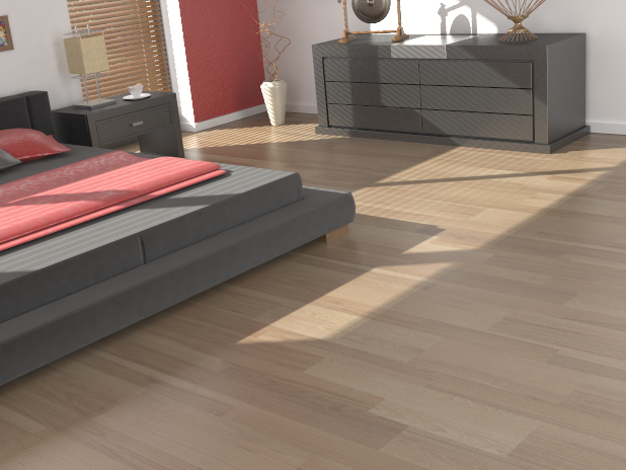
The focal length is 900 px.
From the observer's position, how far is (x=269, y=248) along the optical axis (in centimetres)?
367

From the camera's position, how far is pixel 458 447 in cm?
234

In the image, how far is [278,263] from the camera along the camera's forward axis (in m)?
3.79

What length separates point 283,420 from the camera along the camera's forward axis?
255cm

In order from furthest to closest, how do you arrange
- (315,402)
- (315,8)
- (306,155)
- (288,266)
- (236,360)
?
(315,8) > (306,155) > (288,266) > (236,360) > (315,402)

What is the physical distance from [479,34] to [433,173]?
125 cm

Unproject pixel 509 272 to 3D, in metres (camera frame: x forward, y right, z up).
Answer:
(3.46, 0.75, -0.15)

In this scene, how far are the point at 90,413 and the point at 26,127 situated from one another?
3.02 metres

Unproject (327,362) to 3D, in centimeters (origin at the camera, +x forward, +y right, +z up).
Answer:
(288, 5, -41)

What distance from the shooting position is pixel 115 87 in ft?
20.6

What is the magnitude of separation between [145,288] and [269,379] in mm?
666

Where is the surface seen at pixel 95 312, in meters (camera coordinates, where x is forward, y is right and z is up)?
(3.04, -0.74, -0.26)

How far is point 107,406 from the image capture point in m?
2.72

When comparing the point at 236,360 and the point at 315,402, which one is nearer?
the point at 315,402

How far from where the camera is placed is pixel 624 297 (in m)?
3.15

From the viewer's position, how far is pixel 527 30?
209 inches

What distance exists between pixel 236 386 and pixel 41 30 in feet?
11.5

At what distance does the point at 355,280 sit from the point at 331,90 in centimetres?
275

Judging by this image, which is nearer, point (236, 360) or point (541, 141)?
point (236, 360)

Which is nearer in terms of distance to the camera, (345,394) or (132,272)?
(345,394)

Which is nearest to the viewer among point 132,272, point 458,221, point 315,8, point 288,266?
point 132,272

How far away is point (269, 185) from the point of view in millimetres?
3855

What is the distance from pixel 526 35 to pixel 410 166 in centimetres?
112
